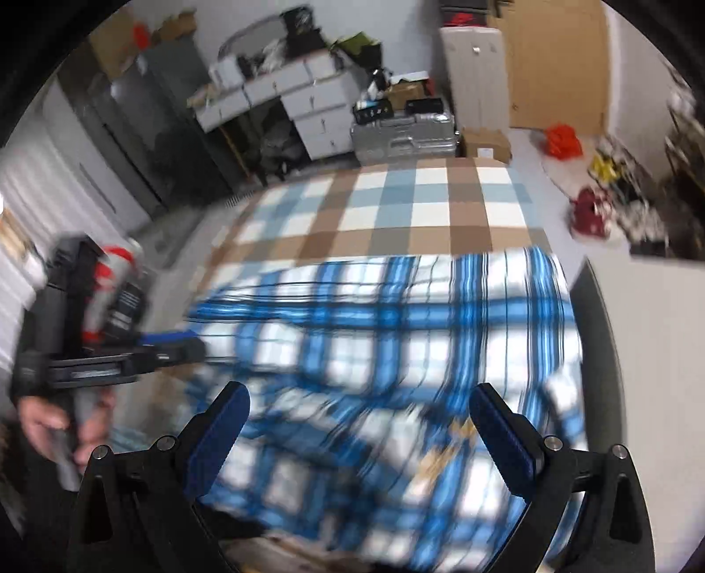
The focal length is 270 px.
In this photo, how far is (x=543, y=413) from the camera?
20.9 cm

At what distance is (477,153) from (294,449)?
125.9 centimetres

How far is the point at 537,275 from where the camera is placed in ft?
0.890

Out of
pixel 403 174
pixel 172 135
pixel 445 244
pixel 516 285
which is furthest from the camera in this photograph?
pixel 172 135

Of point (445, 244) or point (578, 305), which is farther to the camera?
point (445, 244)

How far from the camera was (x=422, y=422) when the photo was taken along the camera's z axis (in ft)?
0.814

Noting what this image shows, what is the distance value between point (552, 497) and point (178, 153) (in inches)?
83.40

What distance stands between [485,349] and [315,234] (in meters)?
0.334

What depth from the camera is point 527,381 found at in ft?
0.768

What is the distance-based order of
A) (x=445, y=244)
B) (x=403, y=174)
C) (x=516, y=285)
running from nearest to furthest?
1. (x=516, y=285)
2. (x=445, y=244)
3. (x=403, y=174)

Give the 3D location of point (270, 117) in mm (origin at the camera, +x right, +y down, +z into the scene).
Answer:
(-551, -1143, 1519)

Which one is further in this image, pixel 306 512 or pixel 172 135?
pixel 172 135

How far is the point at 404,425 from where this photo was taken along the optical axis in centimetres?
25.2

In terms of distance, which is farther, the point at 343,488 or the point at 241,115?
the point at 241,115

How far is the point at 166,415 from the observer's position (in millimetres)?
342

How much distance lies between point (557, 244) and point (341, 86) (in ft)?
3.826

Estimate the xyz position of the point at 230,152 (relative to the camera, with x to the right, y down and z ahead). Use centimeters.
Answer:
(-82.9, -92.8, 157.1)

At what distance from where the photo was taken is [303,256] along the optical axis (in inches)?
17.65

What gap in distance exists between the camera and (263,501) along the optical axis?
23.3 centimetres

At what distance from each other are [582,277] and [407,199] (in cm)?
31.1

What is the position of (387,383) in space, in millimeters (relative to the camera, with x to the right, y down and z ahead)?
(38, 106, 283)

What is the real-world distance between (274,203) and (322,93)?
0.906 metres

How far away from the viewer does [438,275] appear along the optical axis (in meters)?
0.329
